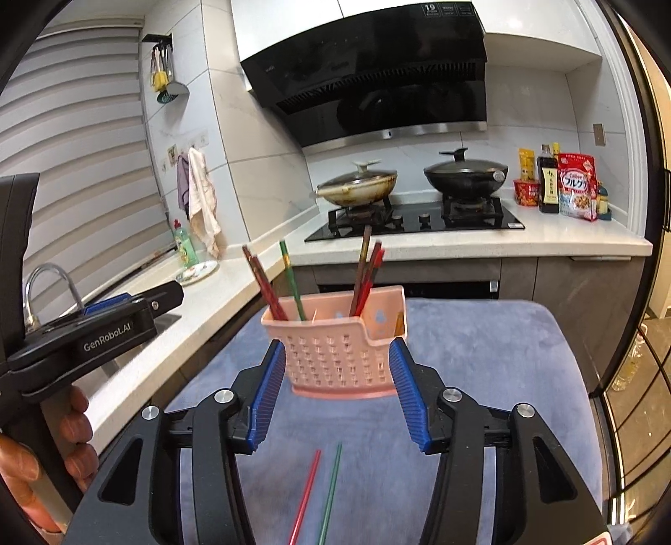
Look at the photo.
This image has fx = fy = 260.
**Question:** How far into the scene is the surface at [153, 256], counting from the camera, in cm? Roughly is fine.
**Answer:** 96 centimeters

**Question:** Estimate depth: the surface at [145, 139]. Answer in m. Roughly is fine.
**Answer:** 0.83 meters

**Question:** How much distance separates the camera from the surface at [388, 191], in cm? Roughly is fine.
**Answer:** 94 centimeters

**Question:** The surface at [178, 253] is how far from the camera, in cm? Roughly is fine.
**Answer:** 106 centimeters

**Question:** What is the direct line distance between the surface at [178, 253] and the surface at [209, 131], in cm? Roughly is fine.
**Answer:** 59 centimeters

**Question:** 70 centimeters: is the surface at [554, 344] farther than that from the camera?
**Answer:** no

